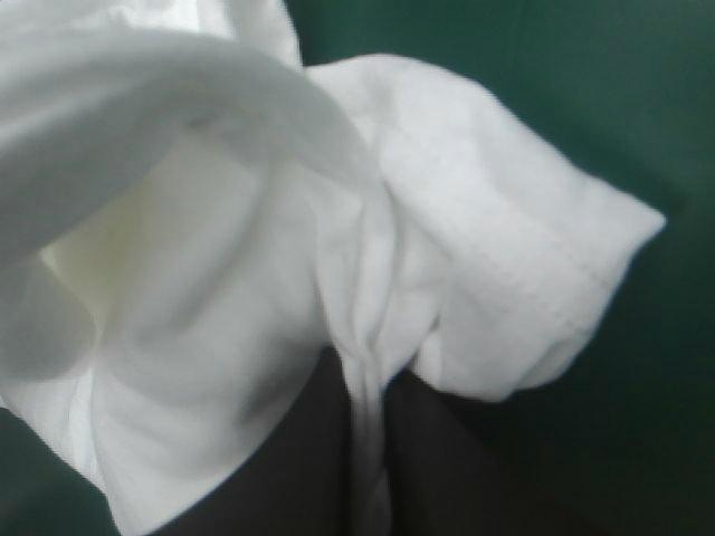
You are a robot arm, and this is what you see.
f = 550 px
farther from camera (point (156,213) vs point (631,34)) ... Point (156,213).
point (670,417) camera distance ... 8.7cm.
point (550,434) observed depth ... 10.0cm.
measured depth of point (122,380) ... 11.7cm.
